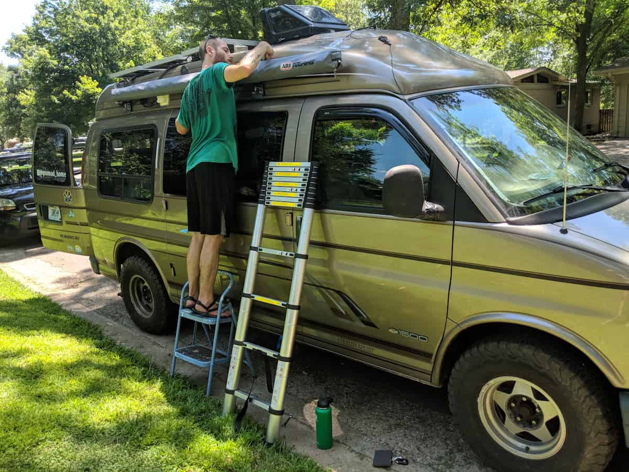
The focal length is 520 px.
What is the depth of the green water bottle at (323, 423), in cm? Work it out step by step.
Endpoints: (323, 397), (324, 449)
Physical span ≈ 32.2 cm
Span in the image = sqrt((324 - 323)^2 + (449 - 397)^2) = 52 px
Distance = focal length * physical span / span in the image = 520 * 32.2 / 52 = 322.0 cm
